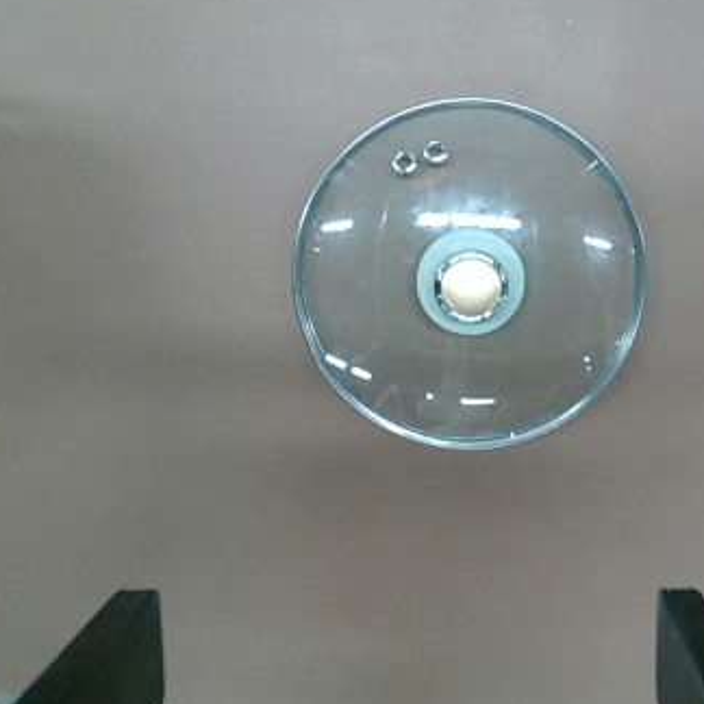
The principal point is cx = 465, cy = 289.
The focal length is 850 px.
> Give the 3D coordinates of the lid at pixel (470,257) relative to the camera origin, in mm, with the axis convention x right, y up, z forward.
(3, 21, 560)
